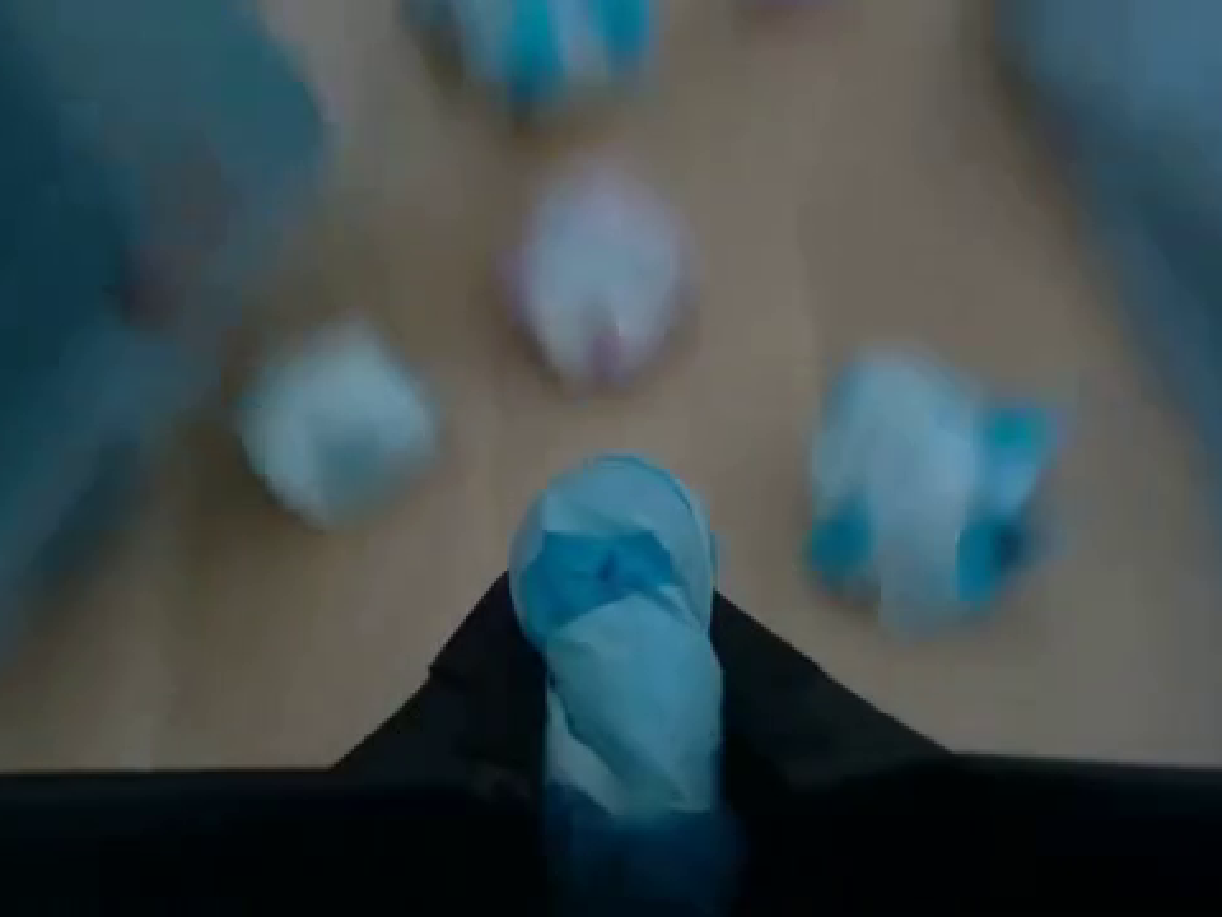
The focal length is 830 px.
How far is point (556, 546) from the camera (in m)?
0.079
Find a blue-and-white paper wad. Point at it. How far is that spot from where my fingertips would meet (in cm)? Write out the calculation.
Where the fingertips would meet: pixel (596, 602), depth ≈ 10.9 cm
Blue-and-white paper wad: pixel (614, 635), depth ≈ 7.0 cm
Ahead = object depth − fingertip depth = 7.0 − 10.9 = -3.9 cm
Right of the fingertips ≈ -0.2 cm
Down from the fingertips ≈ -0.4 cm
Straight-line distance = √(ahead² + right² + down²) = √((-3.9)² + (-0.2)² + (-0.4)²) = 3.9 cm
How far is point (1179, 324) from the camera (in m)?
0.228
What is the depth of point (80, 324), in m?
0.174
